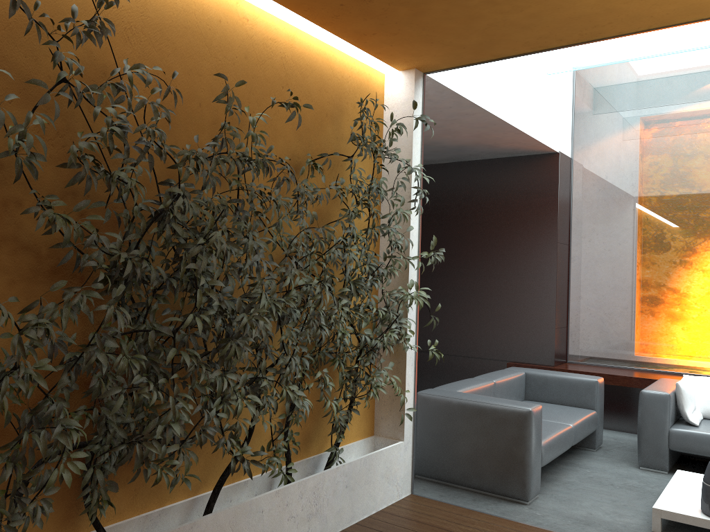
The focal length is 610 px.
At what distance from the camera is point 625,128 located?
22.7 ft

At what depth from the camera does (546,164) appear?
696 centimetres

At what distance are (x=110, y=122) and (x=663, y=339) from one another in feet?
20.2

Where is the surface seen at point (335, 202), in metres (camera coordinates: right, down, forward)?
(-0.13, -0.41, 3.98)

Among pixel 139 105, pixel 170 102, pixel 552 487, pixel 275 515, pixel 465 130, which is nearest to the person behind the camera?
pixel 139 105

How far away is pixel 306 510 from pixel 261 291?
140 cm

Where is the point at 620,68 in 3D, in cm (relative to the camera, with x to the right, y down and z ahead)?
(302, -224, 699)

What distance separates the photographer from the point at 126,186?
2.42 metres

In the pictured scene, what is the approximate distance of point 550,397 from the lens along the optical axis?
5.86 m

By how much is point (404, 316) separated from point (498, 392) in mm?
1688

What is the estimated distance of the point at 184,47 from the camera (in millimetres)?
2995

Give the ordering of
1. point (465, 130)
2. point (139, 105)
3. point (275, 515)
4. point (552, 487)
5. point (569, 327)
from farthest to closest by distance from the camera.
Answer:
point (569, 327), point (465, 130), point (552, 487), point (275, 515), point (139, 105)

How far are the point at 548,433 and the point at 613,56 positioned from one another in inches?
152

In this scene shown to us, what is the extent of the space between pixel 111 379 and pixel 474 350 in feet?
18.1

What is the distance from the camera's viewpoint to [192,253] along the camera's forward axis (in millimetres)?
2390

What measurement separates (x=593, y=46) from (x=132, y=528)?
19.6ft

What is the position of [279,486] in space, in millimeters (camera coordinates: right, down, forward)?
(-436, 1280, 3563)

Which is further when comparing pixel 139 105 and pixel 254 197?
pixel 254 197

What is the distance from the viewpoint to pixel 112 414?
7.88 feet

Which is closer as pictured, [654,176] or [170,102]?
[170,102]

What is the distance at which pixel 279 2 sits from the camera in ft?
10.9

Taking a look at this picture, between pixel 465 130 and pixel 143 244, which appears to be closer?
pixel 143 244

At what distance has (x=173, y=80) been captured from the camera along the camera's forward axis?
116 inches
